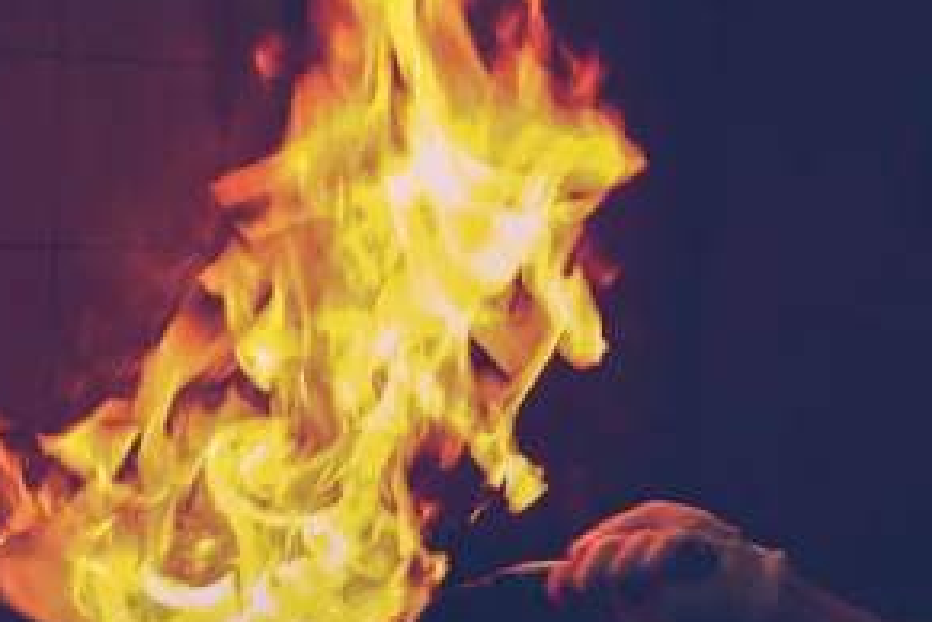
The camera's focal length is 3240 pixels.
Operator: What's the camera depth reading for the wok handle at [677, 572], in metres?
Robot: 1.7 meters
